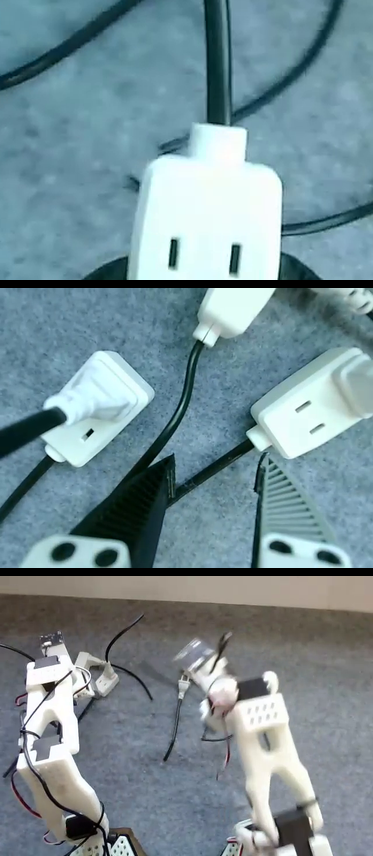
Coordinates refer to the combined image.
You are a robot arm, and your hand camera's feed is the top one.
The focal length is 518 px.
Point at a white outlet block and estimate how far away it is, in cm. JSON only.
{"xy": [204, 248], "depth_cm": 11.5}
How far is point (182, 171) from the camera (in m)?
0.12
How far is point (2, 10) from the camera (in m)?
0.20
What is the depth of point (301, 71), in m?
0.22
